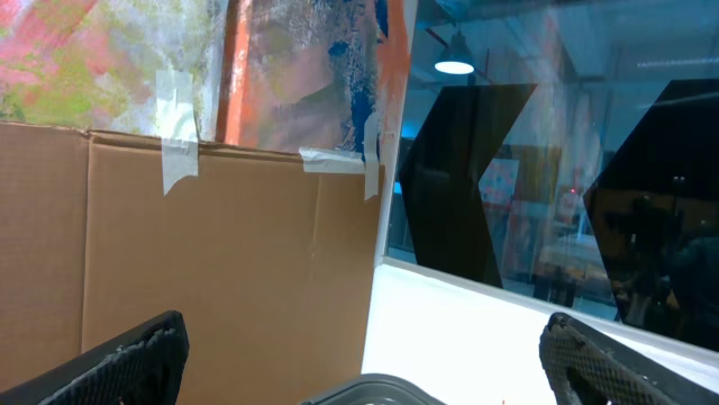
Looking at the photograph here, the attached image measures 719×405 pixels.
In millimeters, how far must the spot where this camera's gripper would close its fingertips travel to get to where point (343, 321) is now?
795

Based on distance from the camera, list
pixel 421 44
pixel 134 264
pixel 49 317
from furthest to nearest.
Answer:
1. pixel 421 44
2. pixel 134 264
3. pixel 49 317

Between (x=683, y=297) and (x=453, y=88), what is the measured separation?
58.1 centimetres

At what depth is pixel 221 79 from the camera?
0.535m

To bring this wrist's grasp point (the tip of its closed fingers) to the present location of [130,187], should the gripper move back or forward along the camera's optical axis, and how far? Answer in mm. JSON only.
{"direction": "forward", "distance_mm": 362}

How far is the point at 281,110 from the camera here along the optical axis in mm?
623

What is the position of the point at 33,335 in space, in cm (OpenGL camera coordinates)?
(-36.9, -14.8, -40.5)

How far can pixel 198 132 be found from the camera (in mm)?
519

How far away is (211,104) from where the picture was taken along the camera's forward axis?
20.85 inches

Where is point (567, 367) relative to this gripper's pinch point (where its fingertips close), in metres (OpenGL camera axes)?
(0.049, -0.004, 0.011)

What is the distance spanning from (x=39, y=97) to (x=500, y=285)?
801mm

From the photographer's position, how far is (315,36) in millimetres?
655

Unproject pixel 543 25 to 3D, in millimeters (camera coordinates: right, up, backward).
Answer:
(362, 355, -723)

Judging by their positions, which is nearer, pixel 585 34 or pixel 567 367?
pixel 567 367

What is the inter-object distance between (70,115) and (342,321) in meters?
0.643

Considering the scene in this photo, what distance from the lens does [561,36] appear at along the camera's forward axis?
0.704 metres

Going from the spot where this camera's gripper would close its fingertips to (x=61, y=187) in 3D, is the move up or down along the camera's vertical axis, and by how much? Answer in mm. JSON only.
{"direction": "up", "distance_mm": 51}

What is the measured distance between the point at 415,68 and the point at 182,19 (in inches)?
22.34

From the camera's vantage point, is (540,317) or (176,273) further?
(540,317)

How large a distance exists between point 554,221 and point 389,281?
40.0 centimetres

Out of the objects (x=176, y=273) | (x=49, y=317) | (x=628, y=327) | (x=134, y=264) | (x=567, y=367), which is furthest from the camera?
(x=628, y=327)

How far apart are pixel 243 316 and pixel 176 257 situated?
6.71 inches

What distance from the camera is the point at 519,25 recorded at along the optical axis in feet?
2.461

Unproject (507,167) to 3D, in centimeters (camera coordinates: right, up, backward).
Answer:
(30.6, 7.6, -76.8)

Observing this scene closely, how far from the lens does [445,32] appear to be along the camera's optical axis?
33.38 inches

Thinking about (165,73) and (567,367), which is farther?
(165,73)

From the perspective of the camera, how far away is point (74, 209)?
41.5cm
